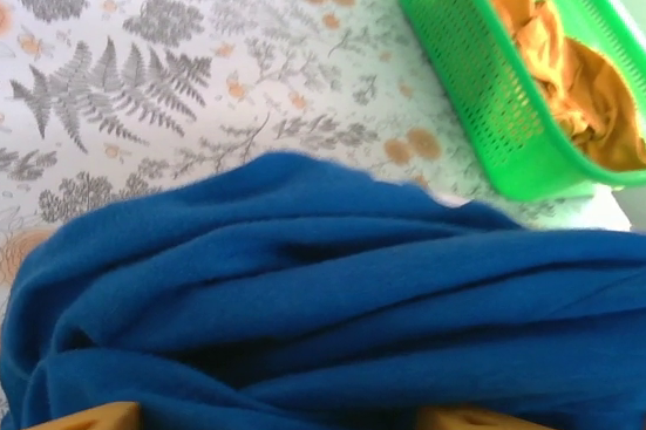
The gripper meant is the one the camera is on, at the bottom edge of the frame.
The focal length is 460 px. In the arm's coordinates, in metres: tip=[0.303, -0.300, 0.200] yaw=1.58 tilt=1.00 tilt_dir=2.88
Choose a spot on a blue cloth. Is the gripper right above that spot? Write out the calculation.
Blue cloth: at (279, 304)
Spot straight below the gripper: (277, 422)
Error right in the picture ≈ -0.006 m
Error up in the picture ≈ 0.018 m
Picture right, in the arm's axes = (cos(yaw), sin(yaw)) = (cos(1.58), sin(1.58)) = (-0.009, 1.000)
Picture up, in the arm's axes = (-sin(yaw), cos(yaw)) = (-1.000, -0.009)
Move = error right * picture right + error up * picture up = -0.006 * (-0.009, 1.000) + 0.018 * (-1.000, -0.009) = (-0.018, -0.006) m
Goal = tip + move = (0.303, -0.300) + (-0.018, -0.006) = (0.285, -0.306) m
Distance to move = sqrt((-0.018)^2 + (-0.006)^2) = 0.019 m
Lined up (within 0.02 m)? 0.019 < 0.02, so yes
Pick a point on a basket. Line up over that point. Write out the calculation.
Basket: at (529, 159)
Spot straight below the gripper: (277, 422)
Error right in the picture ≈ 0.301 m
Error up in the picture ≈ 0.255 m
Picture right, in the arm's axes = (cos(yaw), sin(yaw)) = (cos(1.58), sin(1.58)) = (-0.009, 1.000)
Picture up, in the arm's axes = (-sin(yaw), cos(yaw)) = (-1.000, -0.009)
Move = error right * picture right + error up * picture up = 0.301 * (-0.009, 1.000) + 0.255 * (-1.000, -0.009) = (-0.258, 0.299) m
Goal = tip + move = (0.303, -0.300) + (-0.258, 0.299) = (0.045, -0.001) m
Distance to move = sqrt((-0.258)^2 + 0.299^2) = 0.395 m
Lined up already (within 0.02 m)? 0.395 >= 0.02, so no
